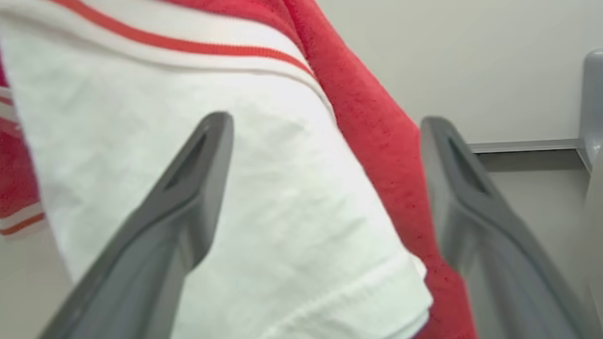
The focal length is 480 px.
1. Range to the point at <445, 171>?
About 9.0 cm.
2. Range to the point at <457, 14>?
About 67.0 cm.
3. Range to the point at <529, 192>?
About 79.9 cm.
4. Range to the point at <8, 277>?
About 91.0 cm.
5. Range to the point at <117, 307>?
About 6.7 cm.
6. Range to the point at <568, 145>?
About 77.2 cm.
